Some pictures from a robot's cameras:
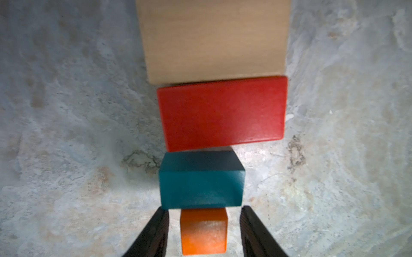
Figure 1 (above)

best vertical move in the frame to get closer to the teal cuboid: up
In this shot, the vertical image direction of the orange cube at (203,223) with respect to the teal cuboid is down.
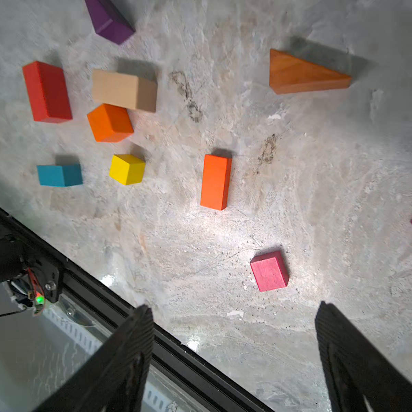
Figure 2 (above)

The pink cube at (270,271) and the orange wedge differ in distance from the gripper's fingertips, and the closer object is the pink cube.
